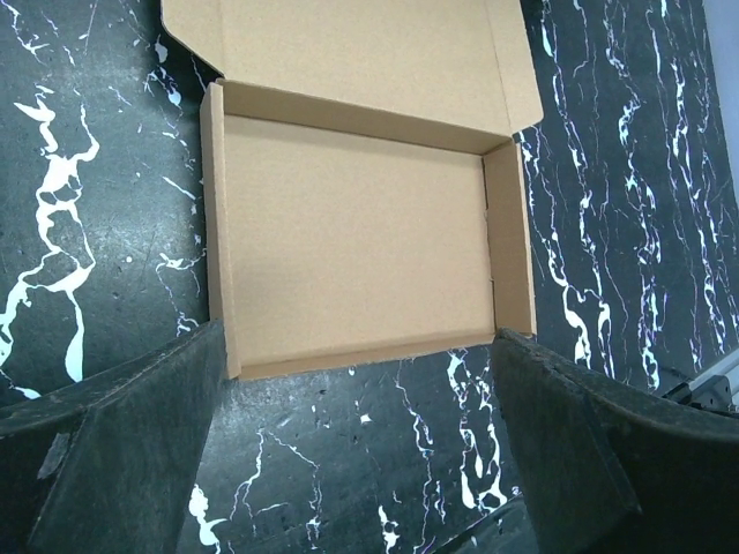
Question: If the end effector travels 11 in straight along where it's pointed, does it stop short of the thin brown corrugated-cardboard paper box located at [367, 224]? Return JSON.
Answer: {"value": false}

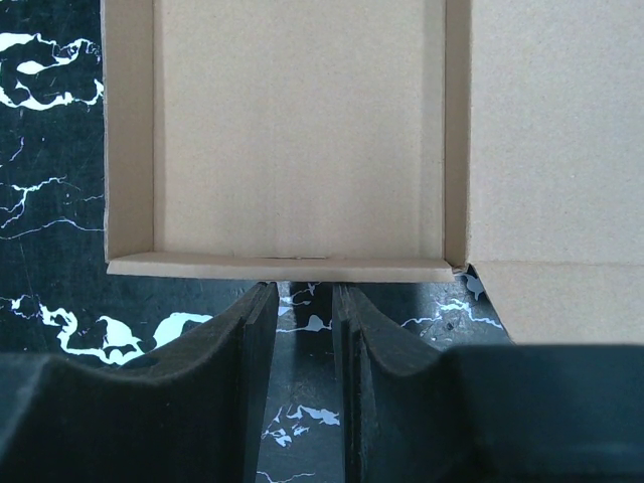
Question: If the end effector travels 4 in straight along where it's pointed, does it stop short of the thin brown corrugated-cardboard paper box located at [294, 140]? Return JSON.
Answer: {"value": false}

